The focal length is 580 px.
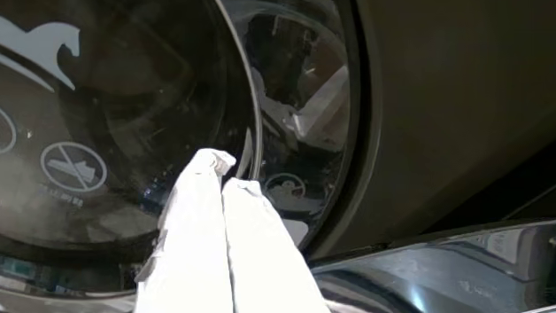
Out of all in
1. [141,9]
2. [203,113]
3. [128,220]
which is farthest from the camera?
[128,220]

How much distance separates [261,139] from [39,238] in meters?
0.27

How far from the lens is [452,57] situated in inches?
14.46

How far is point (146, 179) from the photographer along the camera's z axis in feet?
1.53

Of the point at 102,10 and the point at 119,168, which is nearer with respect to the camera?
the point at 102,10

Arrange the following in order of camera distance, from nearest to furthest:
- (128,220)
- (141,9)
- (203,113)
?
1. (141,9)
2. (203,113)
3. (128,220)

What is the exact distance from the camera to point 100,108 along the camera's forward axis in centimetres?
42.3

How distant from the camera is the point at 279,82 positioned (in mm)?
389

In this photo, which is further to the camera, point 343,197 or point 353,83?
point 343,197

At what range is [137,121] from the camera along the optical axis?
0.43m

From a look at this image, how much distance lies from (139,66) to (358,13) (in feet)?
0.48

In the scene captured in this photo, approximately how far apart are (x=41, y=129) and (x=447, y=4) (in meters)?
0.30

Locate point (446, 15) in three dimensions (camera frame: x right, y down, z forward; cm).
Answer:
(8.9, -7.5, 34.9)

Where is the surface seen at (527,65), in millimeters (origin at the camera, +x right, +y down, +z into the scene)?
(135, -49, 362)

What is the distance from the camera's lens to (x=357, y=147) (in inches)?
16.60

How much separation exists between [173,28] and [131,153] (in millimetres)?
121

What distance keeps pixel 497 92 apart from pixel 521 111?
0.056 ft

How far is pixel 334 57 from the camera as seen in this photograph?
1.223 feet

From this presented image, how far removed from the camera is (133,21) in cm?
37.0

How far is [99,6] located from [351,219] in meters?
0.24

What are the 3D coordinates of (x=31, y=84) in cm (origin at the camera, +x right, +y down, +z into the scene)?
(-18.3, -5.4, 41.4)

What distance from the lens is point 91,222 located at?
1.683ft

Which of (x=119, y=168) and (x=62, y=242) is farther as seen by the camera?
(x=62, y=242)
